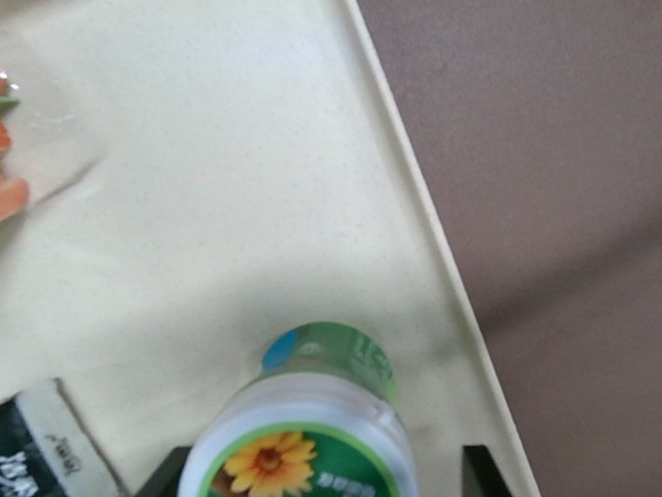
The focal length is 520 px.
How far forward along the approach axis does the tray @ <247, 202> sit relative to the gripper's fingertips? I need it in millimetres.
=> Around 39 millimetres forward.
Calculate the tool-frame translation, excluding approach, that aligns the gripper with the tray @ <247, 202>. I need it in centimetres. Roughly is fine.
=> The alignment correction needed for the tray @ <247, 202> in the gripper frame is 3 centimetres to the left and 8 centimetres up.
